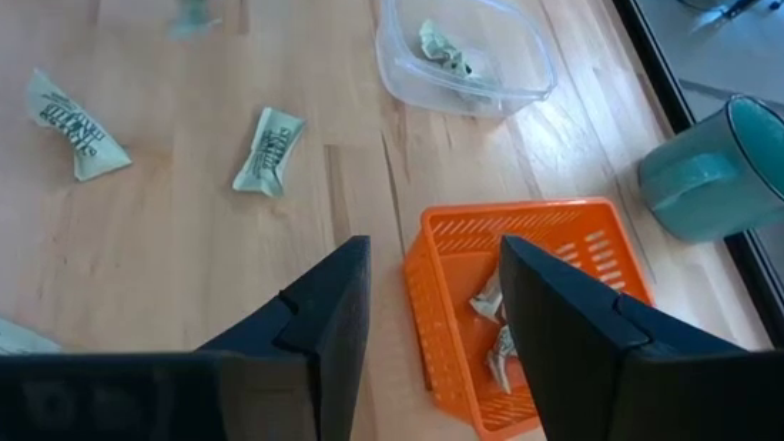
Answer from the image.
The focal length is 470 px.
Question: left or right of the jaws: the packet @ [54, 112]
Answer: left

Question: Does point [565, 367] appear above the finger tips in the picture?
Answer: no

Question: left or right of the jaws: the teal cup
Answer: right

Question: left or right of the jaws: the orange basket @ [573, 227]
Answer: right

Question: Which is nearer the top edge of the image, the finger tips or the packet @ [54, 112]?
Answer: the packet @ [54, 112]

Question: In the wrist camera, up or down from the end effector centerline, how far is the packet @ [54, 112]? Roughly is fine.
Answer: up: 10 mm

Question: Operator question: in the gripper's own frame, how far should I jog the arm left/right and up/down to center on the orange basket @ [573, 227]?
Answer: right: 108 mm, then down: 88 mm

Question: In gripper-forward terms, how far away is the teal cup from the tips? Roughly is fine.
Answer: about 241 mm

